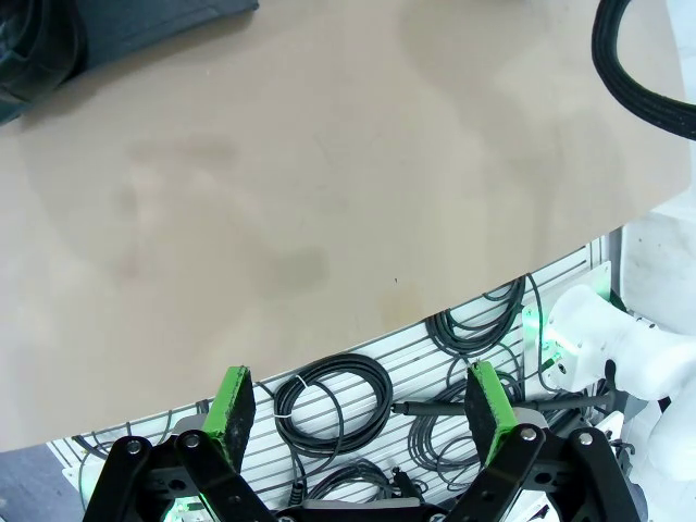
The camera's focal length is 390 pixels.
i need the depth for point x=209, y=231 Somewhere near 31.6 centimeters.
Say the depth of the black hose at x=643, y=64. Maybe 39.2 centimeters.
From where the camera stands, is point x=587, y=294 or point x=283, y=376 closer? It's point x=283, y=376.
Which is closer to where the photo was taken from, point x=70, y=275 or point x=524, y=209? Point x=70, y=275 is closer to the camera.
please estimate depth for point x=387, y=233 Approximately 35.9 centimeters.
